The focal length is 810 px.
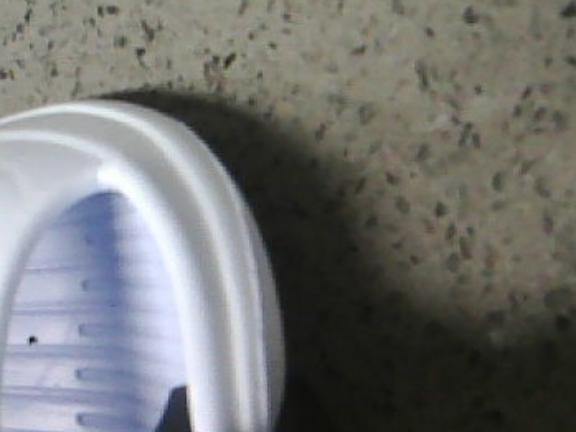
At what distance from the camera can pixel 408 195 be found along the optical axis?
12.6 cm

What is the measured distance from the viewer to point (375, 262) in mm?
129

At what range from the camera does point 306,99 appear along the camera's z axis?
137 millimetres

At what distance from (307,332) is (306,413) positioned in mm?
36

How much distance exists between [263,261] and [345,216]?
0.063 ft

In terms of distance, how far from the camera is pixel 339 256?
13.3 centimetres

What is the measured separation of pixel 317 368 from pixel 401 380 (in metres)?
0.01

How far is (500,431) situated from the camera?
0.12m

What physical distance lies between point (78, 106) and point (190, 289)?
0.06 m

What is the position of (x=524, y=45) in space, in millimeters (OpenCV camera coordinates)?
(33, -24, 116)

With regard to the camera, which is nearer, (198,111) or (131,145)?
(131,145)

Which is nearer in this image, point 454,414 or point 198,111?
point 454,414

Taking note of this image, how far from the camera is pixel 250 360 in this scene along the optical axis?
10.3 cm

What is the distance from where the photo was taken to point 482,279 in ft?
0.39

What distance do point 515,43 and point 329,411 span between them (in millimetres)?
64

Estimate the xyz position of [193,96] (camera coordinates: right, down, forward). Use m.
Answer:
(-0.018, -0.023, 0.151)

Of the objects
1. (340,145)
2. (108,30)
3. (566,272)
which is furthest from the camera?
(108,30)

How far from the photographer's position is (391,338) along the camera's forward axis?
0.13 m

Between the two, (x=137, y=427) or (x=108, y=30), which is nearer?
(x=137, y=427)

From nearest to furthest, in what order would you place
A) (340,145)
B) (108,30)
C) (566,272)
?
(566,272), (340,145), (108,30)

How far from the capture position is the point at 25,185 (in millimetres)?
132

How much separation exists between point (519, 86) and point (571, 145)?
0.01 meters

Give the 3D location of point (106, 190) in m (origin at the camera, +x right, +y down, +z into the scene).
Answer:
(-0.029, -0.004, 0.128)
